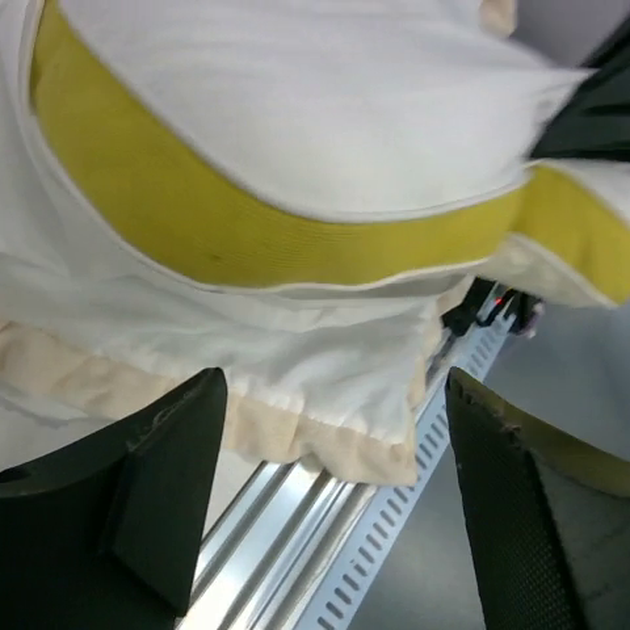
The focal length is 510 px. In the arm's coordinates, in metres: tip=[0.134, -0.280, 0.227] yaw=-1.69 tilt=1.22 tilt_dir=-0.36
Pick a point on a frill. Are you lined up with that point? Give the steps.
Frill: pixel (334, 440)
Where the gripper would land, going straight down: (149, 424)
Offset right in the picture ≈ 0.130 m
Offset up in the picture ≈ -0.007 m
Picture right, in the arm's axes = (cos(yaw), sin(yaw)) = (cos(-1.69), sin(-1.69)) = (-0.119, -0.993)
Picture up, in the arm's axes = (-sin(yaw), cos(yaw)) = (0.993, -0.119)
Move = offset right × picture right + offset up × picture up = 0.130 × (-0.119, -0.993) + (-0.007) × (0.993, -0.119) = (-0.022, -0.128) m
New position = tip + move = (0.134, -0.280) + (-0.022, -0.128) = (0.112, -0.408) m
Distance to move = √((-0.022)² + (-0.128)²) = 0.130 m
Lined up (within 0.02 m)? 0.130 ≥ 0.02, so no
